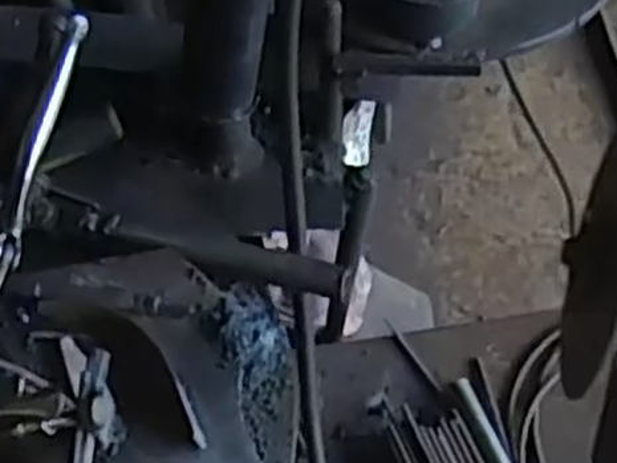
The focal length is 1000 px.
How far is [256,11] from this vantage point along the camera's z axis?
0.577m

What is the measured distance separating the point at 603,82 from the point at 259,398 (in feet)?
4.303

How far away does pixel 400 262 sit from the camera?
1.651 m

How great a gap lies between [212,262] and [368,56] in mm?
167

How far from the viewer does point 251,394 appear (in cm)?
56.7

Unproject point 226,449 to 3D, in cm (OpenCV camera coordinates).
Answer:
(-4.4, 11.6, 52.8)

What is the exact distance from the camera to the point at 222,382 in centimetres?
55.3

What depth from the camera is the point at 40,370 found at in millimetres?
568

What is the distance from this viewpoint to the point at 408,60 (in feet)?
2.123

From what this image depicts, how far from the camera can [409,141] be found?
63.80 inches

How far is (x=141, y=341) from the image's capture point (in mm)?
569

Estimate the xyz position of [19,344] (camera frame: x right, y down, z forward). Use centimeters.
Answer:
(-17.2, 6.7, 57.7)

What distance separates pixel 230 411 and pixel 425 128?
1144mm

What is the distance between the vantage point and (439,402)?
88.2 cm

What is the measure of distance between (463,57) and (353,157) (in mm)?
219

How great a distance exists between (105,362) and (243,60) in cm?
20.7

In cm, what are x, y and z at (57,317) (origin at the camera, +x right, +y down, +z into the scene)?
(-14.9, 5.1, 57.9)
